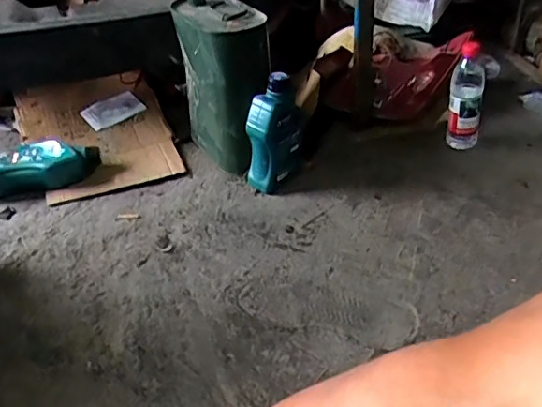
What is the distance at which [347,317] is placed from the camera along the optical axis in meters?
0.793

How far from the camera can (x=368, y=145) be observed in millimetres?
1194

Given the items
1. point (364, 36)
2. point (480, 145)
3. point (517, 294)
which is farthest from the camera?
point (480, 145)

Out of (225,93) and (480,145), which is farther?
(480,145)

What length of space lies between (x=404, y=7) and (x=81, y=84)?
2.954 ft

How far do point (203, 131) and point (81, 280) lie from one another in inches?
16.33

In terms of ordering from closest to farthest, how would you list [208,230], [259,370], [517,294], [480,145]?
[259,370]
[517,294]
[208,230]
[480,145]

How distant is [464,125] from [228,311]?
26.54 inches

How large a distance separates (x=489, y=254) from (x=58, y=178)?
808 mm

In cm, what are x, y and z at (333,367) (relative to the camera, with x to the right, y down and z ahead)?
(8.5, 22.1, 72.4)

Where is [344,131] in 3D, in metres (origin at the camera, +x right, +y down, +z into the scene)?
(0.164, -0.159, 1.189)

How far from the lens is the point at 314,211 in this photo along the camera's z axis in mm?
1012

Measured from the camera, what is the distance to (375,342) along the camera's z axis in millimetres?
758

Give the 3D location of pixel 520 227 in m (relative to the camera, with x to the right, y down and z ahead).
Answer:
(0.453, 0.043, 0.973)

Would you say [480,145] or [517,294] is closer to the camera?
[517,294]

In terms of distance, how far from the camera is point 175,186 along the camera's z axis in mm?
1083

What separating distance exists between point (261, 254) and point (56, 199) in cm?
43.2

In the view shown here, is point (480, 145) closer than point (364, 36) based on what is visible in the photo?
No

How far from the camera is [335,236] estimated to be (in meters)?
0.958

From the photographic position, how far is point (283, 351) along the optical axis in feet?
2.461

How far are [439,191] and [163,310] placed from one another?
0.585m

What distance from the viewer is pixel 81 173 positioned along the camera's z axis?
1058mm

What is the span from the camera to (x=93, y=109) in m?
1.290
